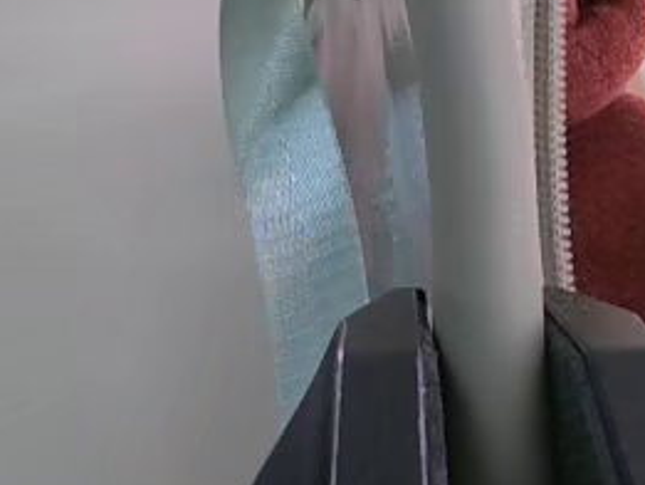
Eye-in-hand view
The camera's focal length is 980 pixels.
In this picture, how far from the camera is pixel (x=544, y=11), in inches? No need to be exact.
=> 4 in
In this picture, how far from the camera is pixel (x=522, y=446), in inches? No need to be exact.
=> 3 in
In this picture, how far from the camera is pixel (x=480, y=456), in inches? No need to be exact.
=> 3 in
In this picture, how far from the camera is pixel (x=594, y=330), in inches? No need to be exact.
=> 3 in
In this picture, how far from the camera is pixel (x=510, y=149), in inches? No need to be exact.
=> 3 in
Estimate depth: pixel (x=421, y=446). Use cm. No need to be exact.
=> 7 cm
